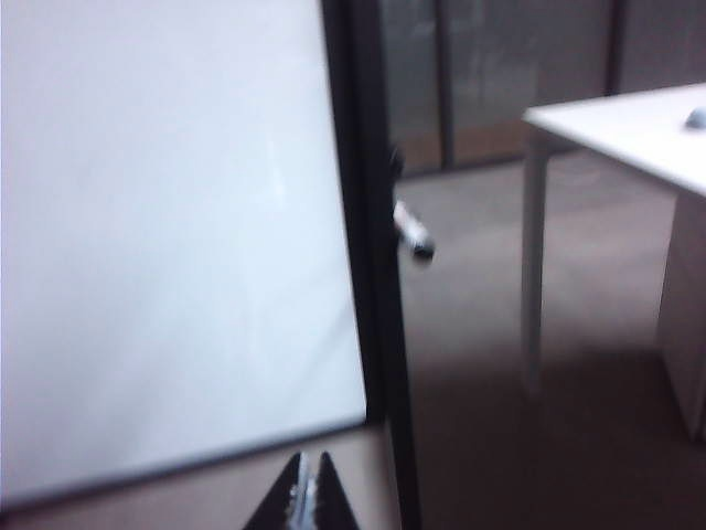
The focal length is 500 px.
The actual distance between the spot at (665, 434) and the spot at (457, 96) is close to 7 ft.
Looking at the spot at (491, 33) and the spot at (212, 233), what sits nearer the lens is the spot at (212, 233).
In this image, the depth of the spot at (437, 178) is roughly 10 ft.
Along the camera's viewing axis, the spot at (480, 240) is 8 ft out.
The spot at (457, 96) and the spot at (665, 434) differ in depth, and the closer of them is the spot at (665, 434).
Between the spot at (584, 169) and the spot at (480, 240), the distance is 4 ft.
